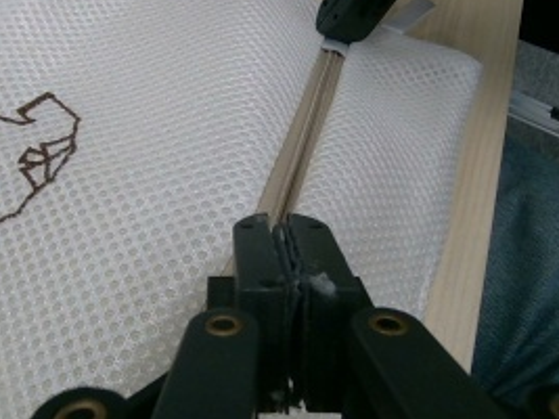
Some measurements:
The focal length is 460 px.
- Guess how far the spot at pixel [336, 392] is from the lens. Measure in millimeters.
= 79
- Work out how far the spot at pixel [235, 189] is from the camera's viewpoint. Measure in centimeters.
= 17.3
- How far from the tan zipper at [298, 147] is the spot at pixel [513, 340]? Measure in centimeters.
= 16.7
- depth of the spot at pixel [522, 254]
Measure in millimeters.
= 264
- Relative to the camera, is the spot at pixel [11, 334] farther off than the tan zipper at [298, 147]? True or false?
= False
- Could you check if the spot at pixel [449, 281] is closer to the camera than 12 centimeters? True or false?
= False
